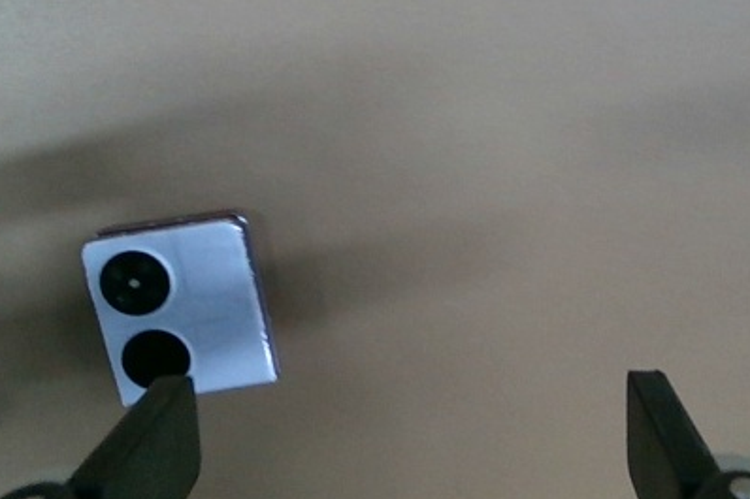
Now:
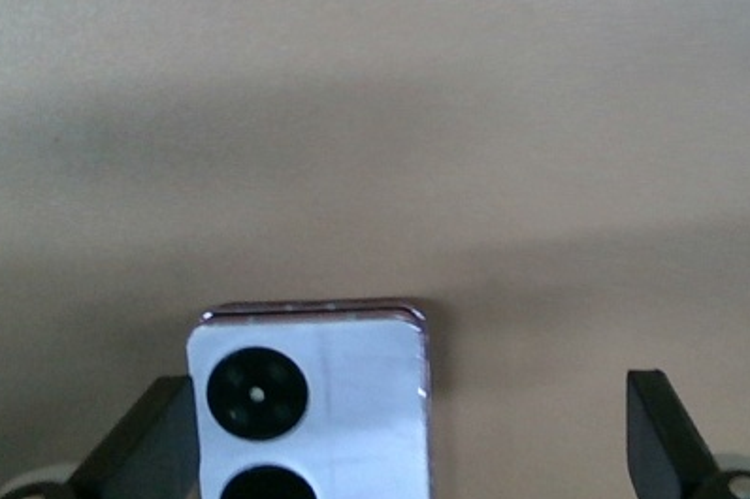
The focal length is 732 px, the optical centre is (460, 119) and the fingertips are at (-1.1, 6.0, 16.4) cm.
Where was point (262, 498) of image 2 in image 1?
[150, 353]
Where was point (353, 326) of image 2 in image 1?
[194, 230]
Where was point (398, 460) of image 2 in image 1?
[239, 317]
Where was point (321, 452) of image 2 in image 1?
[186, 318]
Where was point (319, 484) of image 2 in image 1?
[188, 340]
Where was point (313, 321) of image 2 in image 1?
[166, 229]
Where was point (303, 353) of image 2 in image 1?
[162, 252]
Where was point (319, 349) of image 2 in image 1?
[172, 247]
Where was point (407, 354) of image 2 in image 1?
[235, 245]
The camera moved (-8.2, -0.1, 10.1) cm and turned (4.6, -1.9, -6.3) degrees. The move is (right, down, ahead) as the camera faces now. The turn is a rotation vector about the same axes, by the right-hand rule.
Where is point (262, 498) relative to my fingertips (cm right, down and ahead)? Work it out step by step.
Match in image 1: (150, 353)
Lens distortion: small
With the camera's turn undone = (150, 353) rotated by (-4.6, 1.9, 6.3) degrees = (143, 381)
Parallax in x = 143 - 262 = -119 px
Pixels from centre = 143 - 460 = -317 px
Depth = (focal length × move right - pixels from centre × move ahead) / parallax = (732 × (-8.2) - (-317) × 10.1) / (-119) = (-6002.4 - (-3201.7)) / (-119) = -2800.7 / (-119) = 23.5 cm
Right of the camera = (x - centre x) × depth / focal length = (262 - 460) × 23.5 / 732 = -6.4 cm
Down from the camera = (y - centre y) × depth / focal length = (498 - 119) × 23.5 / 732 = 12.2 cm
Offset = (right, down, depth) - fingertips = (-6.4, 12.2, 23.5) - (-1.1, 6.0, 16.4) = (-5.3, 6.2, 7.1) cm
Between the fingers? no
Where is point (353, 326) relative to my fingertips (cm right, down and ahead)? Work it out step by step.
Match in image 1: (194, 230)
Lens distortion: small
With the camera's turn undone = (194, 230) rotated by (-4.6, 1.9, 6.3) degrees = (204, 260)
Parallax in x = 204 - 353 = -149 px
Pixels from centre = 204 - 460 = -256 px
Depth = (focal length × move right - pixels from centre × move ahead) / parallax = (732 × (-8.2) - (-256) × 10.1) / (-149) = (-6002.4 - (-2585.6)) / (-149) = -3416.8 / (-149) = 22.9 cm
Right of the camera = (x - centre x) × depth / focal length = (353 - 460) × 22.9 / 732 = -3.3 cm
Down from the camera = (y - centre y) × depth / focal length = (326 - 119) × 22.9 / 732 = 6.5 cm
Offset = (right, down, depth) - fingertips = (-3.3, 6.5, 22.9) - (-1.1, 6.0, 16.4) = (-2.2, 0.5, 6.5) cm
Between the fingers? no
